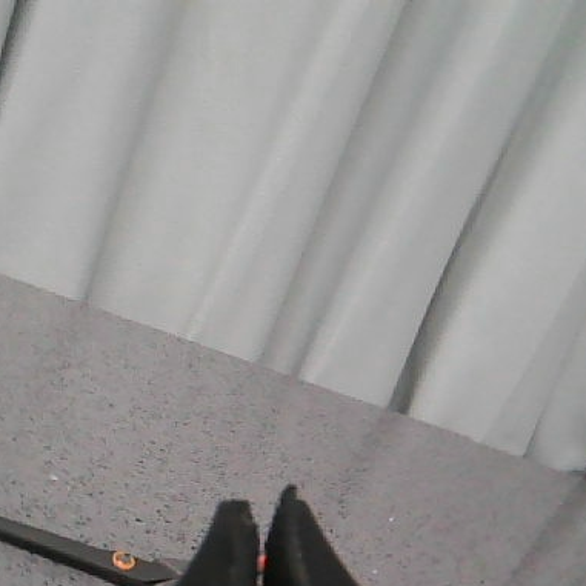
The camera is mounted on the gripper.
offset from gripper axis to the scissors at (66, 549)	left by 8.6 cm; down by 13.5 cm
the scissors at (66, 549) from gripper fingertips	24.7 cm
